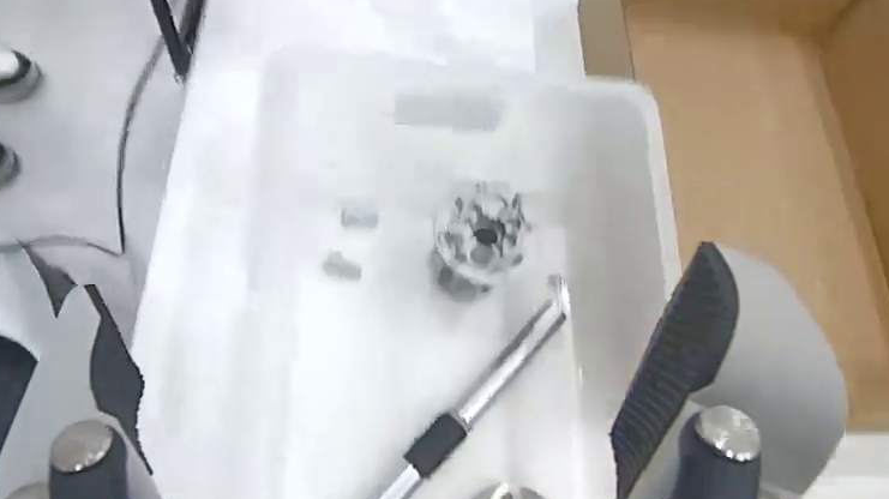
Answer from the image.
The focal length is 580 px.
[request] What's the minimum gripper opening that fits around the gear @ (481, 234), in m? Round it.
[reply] 0.05 m
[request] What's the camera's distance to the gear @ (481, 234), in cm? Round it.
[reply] 30 cm
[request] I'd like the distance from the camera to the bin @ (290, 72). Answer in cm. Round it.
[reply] 31 cm
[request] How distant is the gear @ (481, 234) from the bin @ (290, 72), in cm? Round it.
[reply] 13 cm
